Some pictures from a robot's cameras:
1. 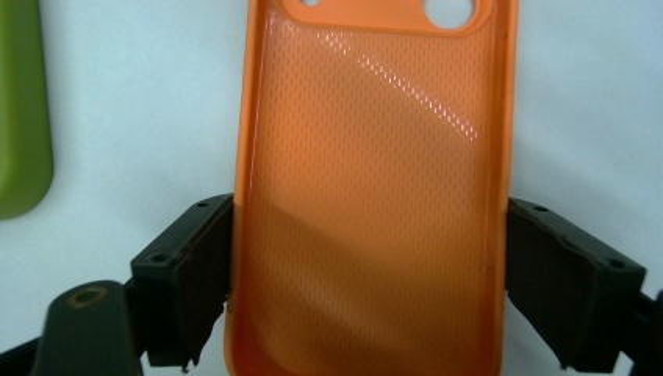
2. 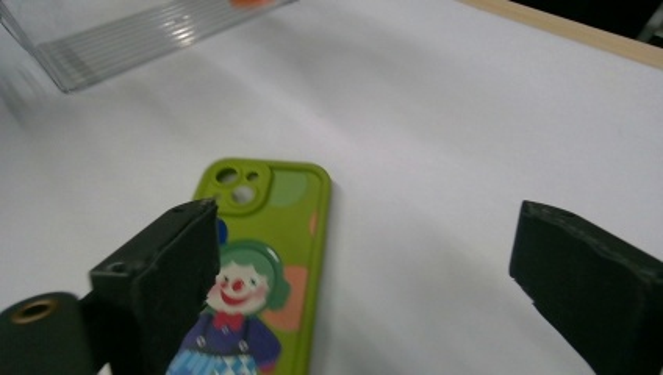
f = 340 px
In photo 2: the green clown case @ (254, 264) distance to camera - 0.16 m
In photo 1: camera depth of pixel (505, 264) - 0.08 m
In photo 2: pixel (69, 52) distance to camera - 0.31 m
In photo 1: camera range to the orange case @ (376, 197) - 0.09 m
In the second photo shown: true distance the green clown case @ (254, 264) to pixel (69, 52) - 0.30 m
